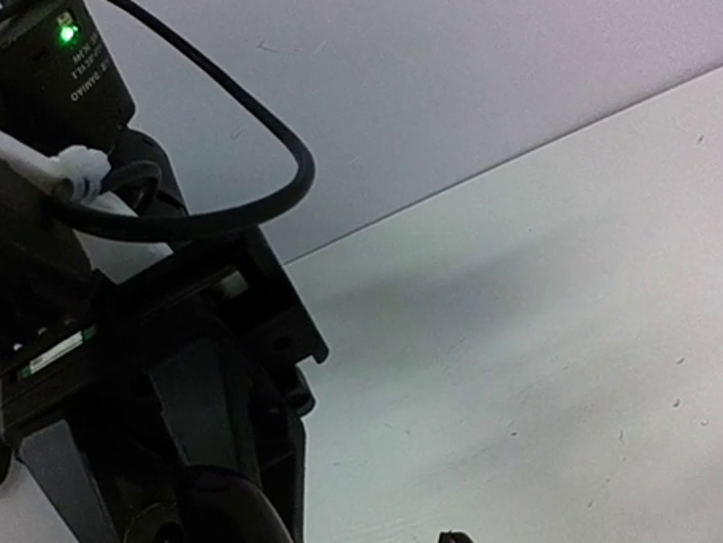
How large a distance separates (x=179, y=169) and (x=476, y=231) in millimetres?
291

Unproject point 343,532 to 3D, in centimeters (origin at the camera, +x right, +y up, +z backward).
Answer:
(-1.1, -19.5, -37.7)

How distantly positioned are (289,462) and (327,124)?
394 mm

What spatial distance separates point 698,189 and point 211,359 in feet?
1.59

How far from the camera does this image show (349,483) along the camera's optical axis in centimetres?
40.3

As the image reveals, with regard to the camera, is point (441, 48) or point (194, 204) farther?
point (194, 204)

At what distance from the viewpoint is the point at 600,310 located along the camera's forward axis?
41.4cm

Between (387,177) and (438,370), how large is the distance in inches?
8.42

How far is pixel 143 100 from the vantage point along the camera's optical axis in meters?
0.44

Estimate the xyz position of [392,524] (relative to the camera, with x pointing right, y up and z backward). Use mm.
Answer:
(25, -183, -368)

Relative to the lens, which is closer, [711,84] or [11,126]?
[11,126]

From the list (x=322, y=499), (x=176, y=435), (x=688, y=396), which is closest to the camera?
(x=176, y=435)

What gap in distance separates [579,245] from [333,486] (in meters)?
0.29

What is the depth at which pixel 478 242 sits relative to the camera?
512mm

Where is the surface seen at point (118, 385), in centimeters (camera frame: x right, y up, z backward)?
(-6.2, -2.9, -12.8)

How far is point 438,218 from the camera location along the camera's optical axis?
55.3cm

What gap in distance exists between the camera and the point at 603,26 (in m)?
0.48

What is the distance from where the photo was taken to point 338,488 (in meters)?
0.40

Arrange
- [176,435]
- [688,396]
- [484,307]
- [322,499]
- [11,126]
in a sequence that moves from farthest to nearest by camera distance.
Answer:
1. [484,307]
2. [322,499]
3. [688,396]
4. [11,126]
5. [176,435]

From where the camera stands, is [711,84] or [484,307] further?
[711,84]

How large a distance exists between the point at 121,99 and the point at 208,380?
110 millimetres

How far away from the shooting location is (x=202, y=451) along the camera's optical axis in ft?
0.38

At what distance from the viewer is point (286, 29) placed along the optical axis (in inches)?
16.95
